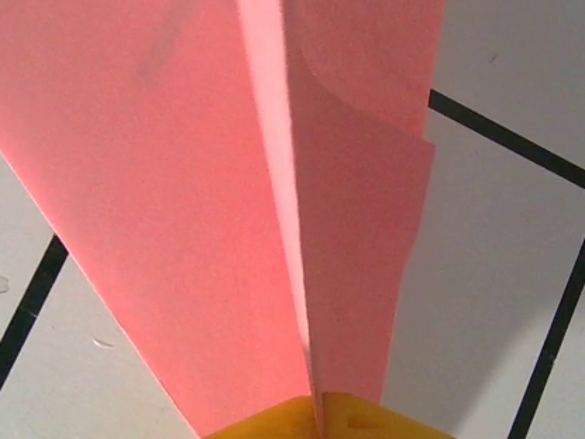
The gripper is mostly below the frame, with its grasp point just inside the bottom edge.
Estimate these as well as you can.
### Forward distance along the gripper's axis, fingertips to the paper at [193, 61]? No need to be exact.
Around 4 cm forward.

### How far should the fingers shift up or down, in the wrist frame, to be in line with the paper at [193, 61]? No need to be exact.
Jog 5 cm up.

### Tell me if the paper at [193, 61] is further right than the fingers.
No.

